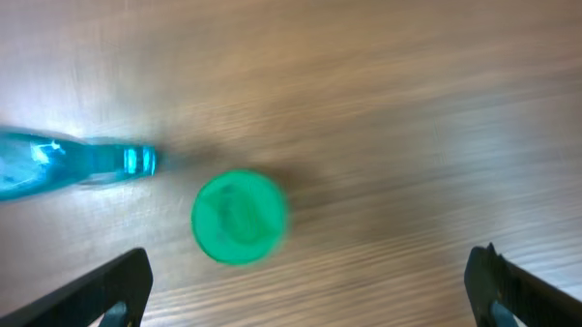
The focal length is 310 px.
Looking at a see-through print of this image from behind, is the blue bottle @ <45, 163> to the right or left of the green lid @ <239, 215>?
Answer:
Right
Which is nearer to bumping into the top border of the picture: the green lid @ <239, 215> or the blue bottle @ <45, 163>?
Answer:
The blue bottle
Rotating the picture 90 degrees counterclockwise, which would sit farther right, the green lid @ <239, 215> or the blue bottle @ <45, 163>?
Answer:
The green lid
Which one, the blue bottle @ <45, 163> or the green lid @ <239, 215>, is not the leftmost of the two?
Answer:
The green lid
